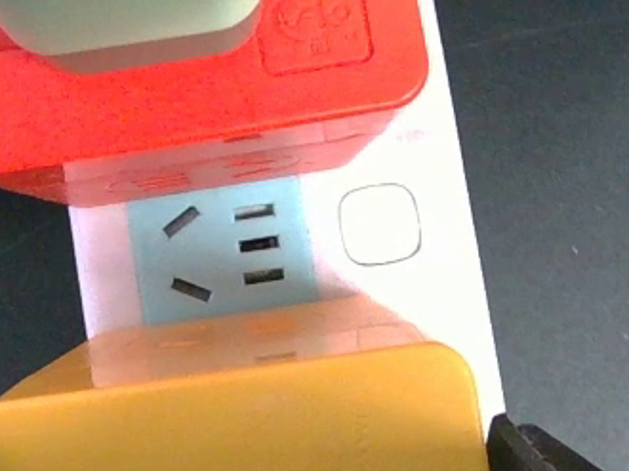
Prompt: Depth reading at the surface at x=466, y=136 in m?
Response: 0.178 m

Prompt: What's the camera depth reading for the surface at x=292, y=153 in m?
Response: 0.110 m

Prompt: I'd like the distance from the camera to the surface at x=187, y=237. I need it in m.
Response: 0.144 m

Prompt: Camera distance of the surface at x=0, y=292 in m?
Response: 0.167 m

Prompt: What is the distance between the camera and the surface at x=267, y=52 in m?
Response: 0.087 m

